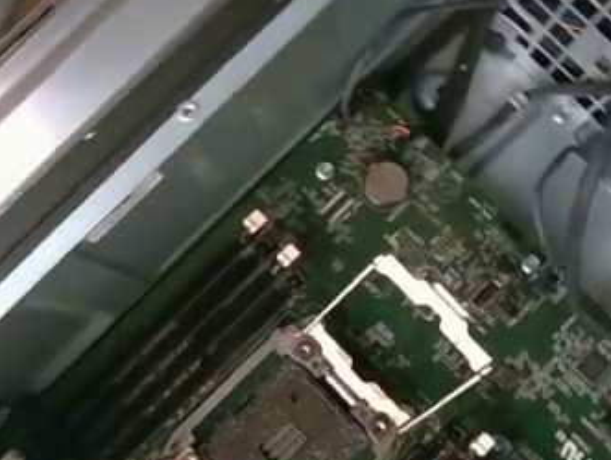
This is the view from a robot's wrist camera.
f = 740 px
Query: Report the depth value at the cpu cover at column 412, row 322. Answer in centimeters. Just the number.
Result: 32.7
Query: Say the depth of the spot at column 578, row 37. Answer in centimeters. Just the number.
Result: 31.1
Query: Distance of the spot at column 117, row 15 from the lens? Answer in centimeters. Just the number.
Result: 37.2
